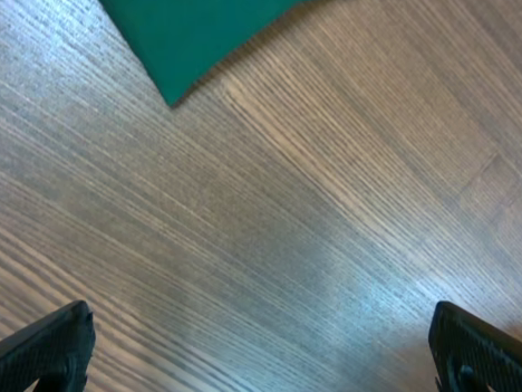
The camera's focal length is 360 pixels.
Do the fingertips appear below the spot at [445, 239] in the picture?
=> yes
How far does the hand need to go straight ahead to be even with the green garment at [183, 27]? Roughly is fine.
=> 4 in
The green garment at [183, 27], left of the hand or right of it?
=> left
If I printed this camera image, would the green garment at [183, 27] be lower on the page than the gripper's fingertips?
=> no
